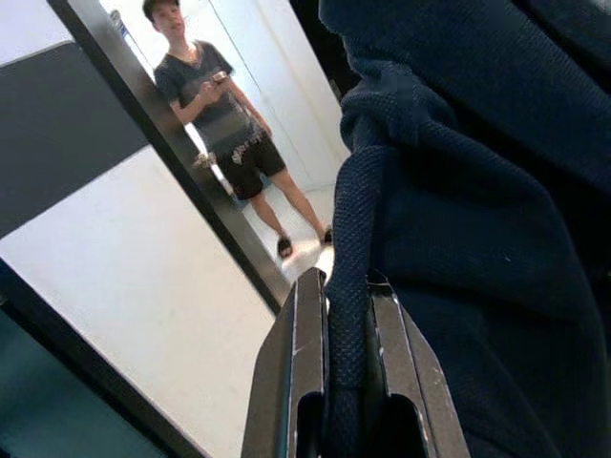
Input: At what distance from the camera does the surface at (x=55, y=231) appear?
Output: 664mm
Input: Looking at this photo, what's the depth of the dark fabric at pixel (x=348, y=316)?
Output: 75mm
Input: Please compute the straight-line distance between the surface at (x=533, y=187) and the dark fabric at pixel (x=348, y=316).
Output: 60mm
Input: Can you measure the surface at (x=55, y=231) to the surface at (x=527, y=144)?
Output: 745mm
Input: Depth of the surface at (x=527, y=144) from the viewer?
Output: 99mm
